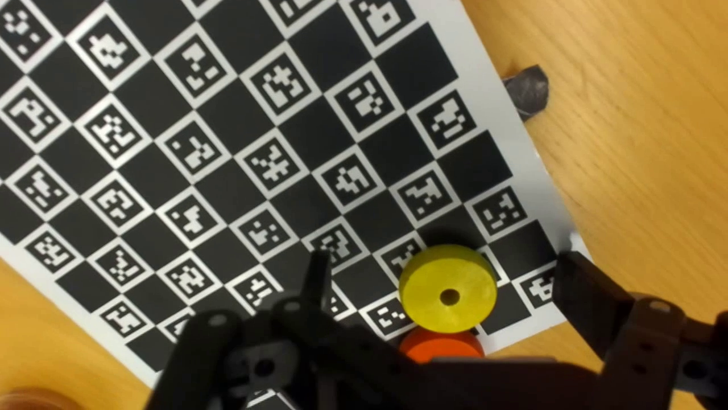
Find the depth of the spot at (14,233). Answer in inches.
6.5 inches
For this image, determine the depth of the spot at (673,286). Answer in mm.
190 millimeters
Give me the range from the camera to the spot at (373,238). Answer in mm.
161 millimeters
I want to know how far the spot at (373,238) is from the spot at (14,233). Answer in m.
0.143 meters
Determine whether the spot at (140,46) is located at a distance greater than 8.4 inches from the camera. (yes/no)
No
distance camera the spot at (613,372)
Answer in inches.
3.3 inches
